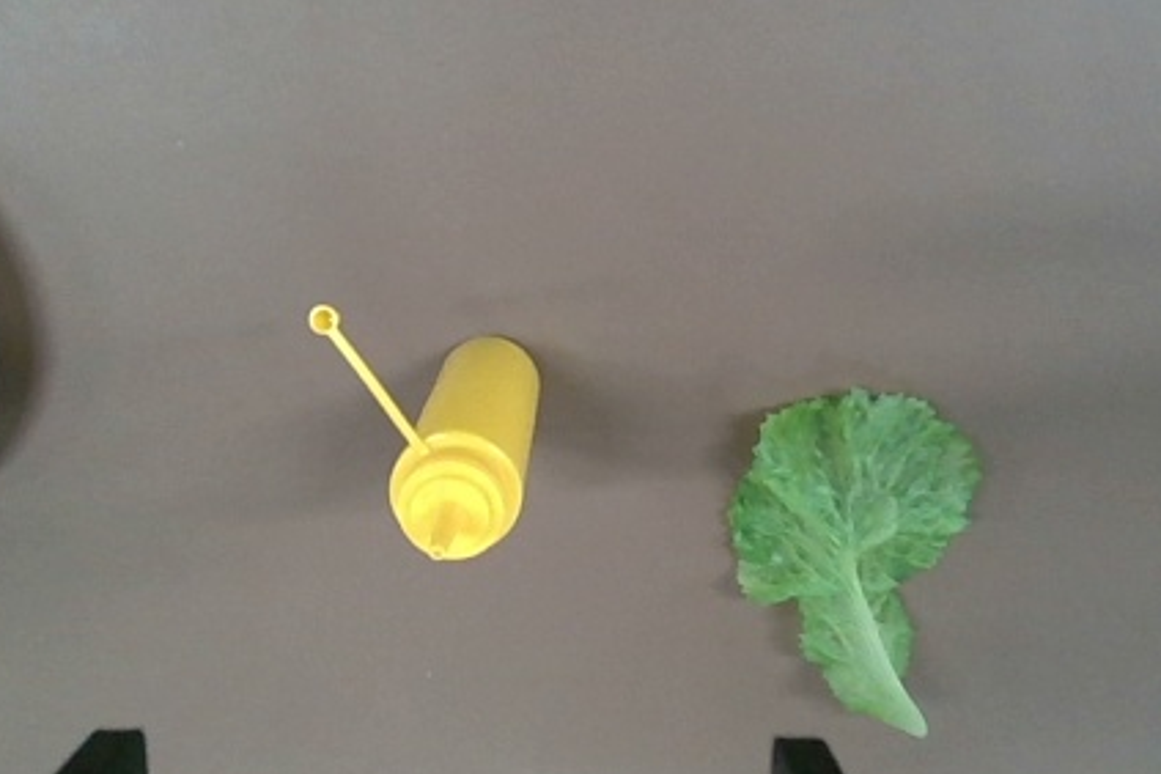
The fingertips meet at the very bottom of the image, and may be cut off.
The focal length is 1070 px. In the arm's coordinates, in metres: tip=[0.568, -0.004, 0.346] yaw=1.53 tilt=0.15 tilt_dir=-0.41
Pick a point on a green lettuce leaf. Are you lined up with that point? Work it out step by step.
Green lettuce leaf: pixel (852, 500)
Spot straight below the gripper: (547, 317)
Offset right in the image ≈ 0.140 m
Offset up in the image ≈ -0.082 m
Image right, in the arm's axes = (cos(yaw), sin(yaw)) = (cos(1.53), sin(1.53)) = (0.041, 0.999)
Image up, in the arm's axes = (-sin(yaw), cos(yaw)) = (-0.999, 0.041)
Move = offset right × image right + offset up × image up = 0.140 × (0.041, 0.999) + (-0.082) × (-0.999, 0.041) = (0.088, 0.136) m
Goal = tip + move = (0.568, -0.004) + (0.088, 0.136) = (0.656, 0.132) m
Length of the move = √(0.088² + 0.136²) = 0.162 m
Lined up (within 0.02 m)? 0.162 ≥ 0.02, so no
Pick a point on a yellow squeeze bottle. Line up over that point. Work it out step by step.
Yellow squeeze bottle: pixel (456, 487)
Spot straight below the gripper: (547, 317)
Offset right in the image ≈ -0.026 m
Offset up in the image ≈ -0.028 m
Image right, in the arm's axes = (cos(yaw), sin(yaw)) = (cos(1.53), sin(1.53)) = (0.041, 0.999)
Image up, in the arm's axes = (-sin(yaw), cos(yaw)) = (-0.999, 0.041)
Move = offset right × image right + offset up × image up = -0.026 × (0.041, 0.999) + (-0.028) × (-0.999, 0.041) = (0.027, -0.027) m
Goal = tip + move = (0.568, -0.004) + (0.027, -0.027) = (0.595, -0.031) m
Length of the move = √(0.027² + (-0.027)²) = 0.038 m
Lined up already (within 0.02 m)? 0.038 ≥ 0.02, so no
